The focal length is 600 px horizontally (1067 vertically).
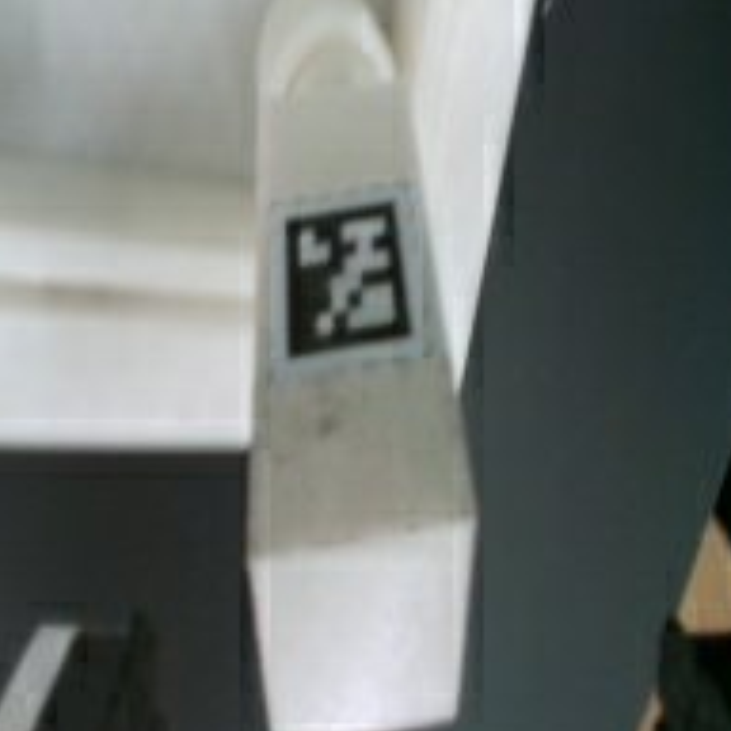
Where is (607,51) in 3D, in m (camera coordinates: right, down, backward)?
(0.075, -0.055, -0.187)

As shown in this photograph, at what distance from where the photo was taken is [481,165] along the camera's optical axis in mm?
155

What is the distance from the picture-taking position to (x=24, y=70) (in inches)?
5.74

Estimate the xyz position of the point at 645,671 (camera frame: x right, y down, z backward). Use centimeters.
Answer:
(13.5, 8.3, -29.3)

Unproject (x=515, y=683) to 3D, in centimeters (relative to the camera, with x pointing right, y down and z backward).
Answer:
(6.7, 8.0, -27.0)

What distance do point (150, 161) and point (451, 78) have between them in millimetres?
79

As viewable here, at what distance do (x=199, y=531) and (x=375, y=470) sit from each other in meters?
0.13

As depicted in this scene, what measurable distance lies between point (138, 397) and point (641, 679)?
0.824 ft

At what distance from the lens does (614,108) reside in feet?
0.64

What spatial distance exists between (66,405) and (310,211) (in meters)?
0.08

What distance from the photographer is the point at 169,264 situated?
142mm

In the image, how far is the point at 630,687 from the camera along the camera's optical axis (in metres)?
0.29

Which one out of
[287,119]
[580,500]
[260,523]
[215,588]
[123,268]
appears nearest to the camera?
[260,523]

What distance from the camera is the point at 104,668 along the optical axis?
7.4cm

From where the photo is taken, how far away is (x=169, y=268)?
0.466 ft

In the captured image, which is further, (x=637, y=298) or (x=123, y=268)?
(x=637, y=298)

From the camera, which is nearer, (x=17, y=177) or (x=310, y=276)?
(x=310, y=276)

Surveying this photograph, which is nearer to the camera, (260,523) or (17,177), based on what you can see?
(260,523)

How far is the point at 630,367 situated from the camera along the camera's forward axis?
23.0cm

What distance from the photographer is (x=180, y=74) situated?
0.15 metres

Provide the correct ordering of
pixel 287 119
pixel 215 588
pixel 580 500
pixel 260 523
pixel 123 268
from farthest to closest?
1. pixel 580 500
2. pixel 215 588
3. pixel 123 268
4. pixel 287 119
5. pixel 260 523

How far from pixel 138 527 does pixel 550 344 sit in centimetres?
14.6

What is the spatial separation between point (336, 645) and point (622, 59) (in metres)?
0.15
